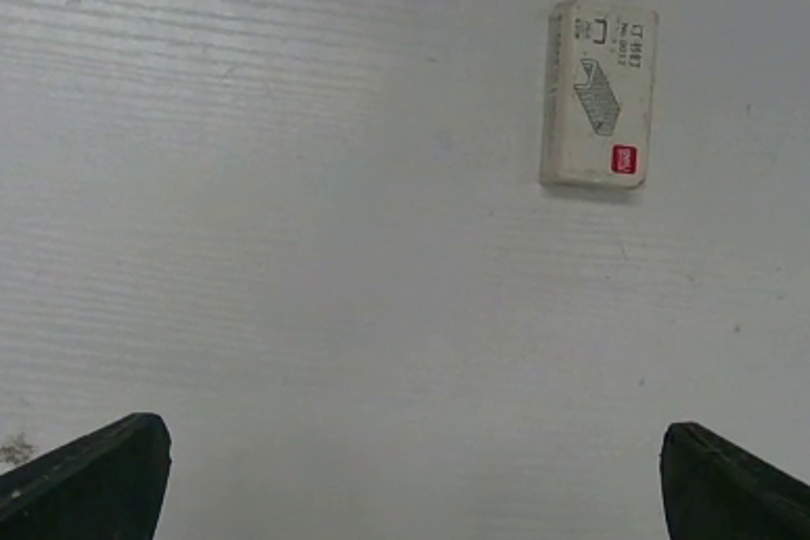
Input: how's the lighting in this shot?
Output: It's fairly dim and greyish, with a soft shadow by the box.
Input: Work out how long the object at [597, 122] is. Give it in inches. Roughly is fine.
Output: 2 in
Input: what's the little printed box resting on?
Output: It's lying on a pale, whitish-grey surface with faint grain lines.
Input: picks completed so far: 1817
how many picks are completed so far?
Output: 1817 picks
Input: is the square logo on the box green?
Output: No, it's red.
